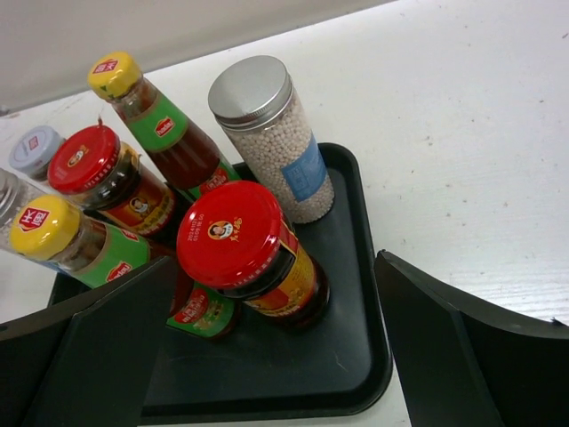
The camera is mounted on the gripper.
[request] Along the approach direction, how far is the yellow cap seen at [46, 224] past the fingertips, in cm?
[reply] About 2.3 centimeters.
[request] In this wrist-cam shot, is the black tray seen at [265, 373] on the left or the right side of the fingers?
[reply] Left, as far as I can tell.
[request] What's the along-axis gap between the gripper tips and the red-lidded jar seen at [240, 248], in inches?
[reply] Still 1.1 inches.
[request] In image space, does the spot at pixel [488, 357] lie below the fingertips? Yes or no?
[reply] Yes.
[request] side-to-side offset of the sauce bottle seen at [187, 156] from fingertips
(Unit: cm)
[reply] Probably 7.1 centimeters to the left.
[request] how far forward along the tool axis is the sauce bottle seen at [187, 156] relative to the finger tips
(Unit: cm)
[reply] Something like 13.1 centimeters.
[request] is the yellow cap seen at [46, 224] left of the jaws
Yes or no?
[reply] Yes.
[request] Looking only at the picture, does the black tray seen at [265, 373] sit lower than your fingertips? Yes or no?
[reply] Yes.
